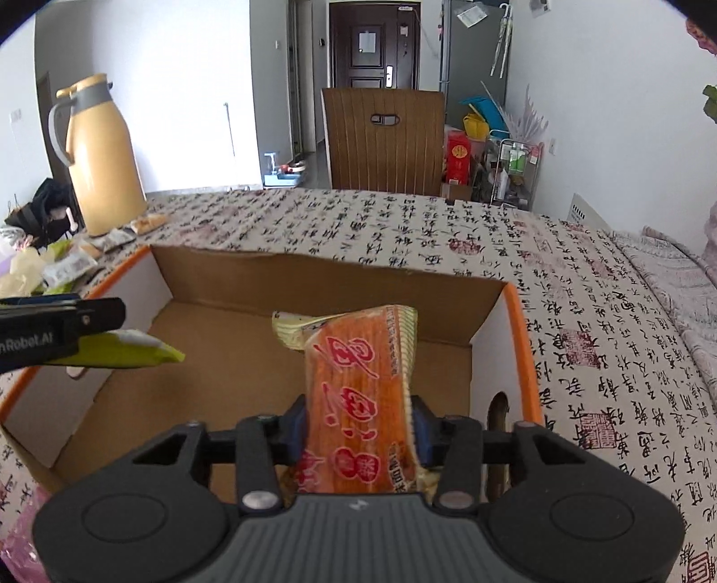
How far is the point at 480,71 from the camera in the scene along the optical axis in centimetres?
202.6

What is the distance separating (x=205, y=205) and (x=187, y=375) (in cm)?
40.3

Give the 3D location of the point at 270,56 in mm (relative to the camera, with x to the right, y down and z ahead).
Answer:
(-776, -2307, 2115)

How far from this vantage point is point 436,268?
1.189 ft

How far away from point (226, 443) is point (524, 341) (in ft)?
0.54

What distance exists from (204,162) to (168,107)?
66.6 cm

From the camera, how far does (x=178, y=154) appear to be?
2.41 metres

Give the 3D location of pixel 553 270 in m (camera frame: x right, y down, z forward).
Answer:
(0.245, -0.067, 0.369)

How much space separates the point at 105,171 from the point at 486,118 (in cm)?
244.7

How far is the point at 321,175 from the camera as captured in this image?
2.94 m

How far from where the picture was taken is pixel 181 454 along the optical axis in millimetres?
67

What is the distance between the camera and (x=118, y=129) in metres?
0.40

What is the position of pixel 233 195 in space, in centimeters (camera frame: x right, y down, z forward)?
(-23.6, -23.8, 55.6)

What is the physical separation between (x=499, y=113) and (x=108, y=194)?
8.071 feet

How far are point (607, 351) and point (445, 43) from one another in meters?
2.90

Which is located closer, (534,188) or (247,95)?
(534,188)

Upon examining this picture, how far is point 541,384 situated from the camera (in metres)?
0.24

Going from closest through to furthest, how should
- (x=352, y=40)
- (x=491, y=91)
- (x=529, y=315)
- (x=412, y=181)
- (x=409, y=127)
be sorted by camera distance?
(x=529, y=315)
(x=409, y=127)
(x=412, y=181)
(x=491, y=91)
(x=352, y=40)

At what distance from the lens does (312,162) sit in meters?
3.29

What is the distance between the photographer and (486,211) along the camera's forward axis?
1.628ft

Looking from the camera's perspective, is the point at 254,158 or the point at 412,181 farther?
the point at 254,158

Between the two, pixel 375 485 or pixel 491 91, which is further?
pixel 491 91

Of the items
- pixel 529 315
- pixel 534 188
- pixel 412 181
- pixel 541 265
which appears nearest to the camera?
pixel 529 315
